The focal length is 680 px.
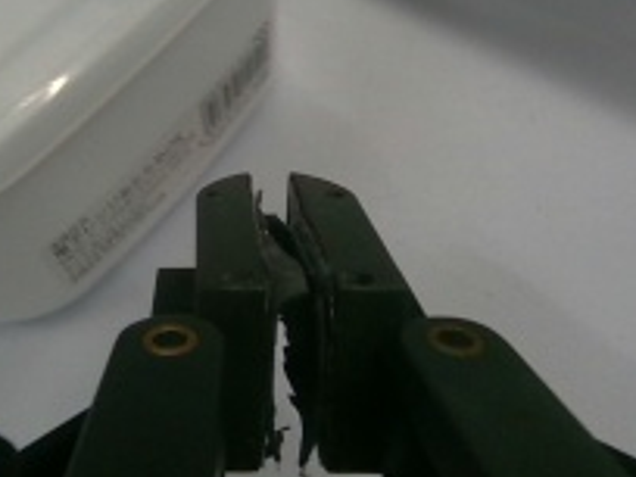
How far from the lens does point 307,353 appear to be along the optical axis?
8.5 centimetres

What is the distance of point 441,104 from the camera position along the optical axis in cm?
17.5

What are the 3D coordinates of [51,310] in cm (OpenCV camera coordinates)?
(-5.8, 1.6, 14.2)

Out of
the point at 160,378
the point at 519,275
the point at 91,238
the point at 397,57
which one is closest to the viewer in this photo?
the point at 160,378

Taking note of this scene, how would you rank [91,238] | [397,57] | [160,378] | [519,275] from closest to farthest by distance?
[160,378] < [91,238] < [519,275] < [397,57]

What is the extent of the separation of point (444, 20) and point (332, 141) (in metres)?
0.050

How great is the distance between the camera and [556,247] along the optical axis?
0.158 metres

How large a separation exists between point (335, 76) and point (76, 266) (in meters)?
0.084

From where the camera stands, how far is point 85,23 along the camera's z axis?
99mm

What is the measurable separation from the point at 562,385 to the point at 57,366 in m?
0.103

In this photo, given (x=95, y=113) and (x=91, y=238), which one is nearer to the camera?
(x=95, y=113)

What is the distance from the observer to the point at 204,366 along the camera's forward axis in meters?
0.065

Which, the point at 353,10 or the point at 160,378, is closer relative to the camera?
the point at 160,378

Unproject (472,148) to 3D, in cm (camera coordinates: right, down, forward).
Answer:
(3.6, -2.2, 16.9)

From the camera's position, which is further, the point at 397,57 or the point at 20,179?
the point at 397,57

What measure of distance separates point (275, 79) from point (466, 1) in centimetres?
5.8

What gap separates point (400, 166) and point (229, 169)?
0.041 meters

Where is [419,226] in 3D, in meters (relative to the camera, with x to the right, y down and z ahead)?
(0.022, -0.003, 0.159)

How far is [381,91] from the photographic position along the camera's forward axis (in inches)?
6.93

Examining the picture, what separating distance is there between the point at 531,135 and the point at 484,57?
1.02 inches

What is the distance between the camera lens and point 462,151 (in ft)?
0.552

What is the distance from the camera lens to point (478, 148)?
6.64 inches

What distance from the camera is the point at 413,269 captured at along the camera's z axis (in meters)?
0.154
